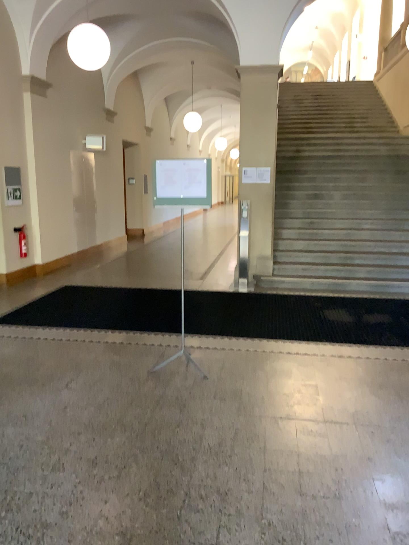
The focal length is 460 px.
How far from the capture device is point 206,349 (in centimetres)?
445

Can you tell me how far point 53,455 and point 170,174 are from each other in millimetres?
2250

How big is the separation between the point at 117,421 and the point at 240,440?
846 mm

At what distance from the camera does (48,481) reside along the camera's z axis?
8.12ft

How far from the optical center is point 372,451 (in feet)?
9.04

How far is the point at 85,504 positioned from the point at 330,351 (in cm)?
275

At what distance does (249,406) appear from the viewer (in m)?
3.31

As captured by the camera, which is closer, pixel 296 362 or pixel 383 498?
pixel 383 498

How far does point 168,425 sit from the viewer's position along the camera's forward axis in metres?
3.04

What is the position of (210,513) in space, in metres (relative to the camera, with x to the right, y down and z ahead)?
(0.04, 1.22, 2.25)

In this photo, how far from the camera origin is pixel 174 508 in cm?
227

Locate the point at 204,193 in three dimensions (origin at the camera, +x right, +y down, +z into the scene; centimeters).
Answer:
(1, -60, 376)

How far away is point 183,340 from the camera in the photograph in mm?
4609

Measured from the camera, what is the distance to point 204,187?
12.3 ft

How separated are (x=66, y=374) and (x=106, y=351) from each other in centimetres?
59

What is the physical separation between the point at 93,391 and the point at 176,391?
0.64 metres

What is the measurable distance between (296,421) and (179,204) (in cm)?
192

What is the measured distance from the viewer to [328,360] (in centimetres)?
414

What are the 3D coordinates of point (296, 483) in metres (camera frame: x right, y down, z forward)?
(0.50, 1.18, 2.48)
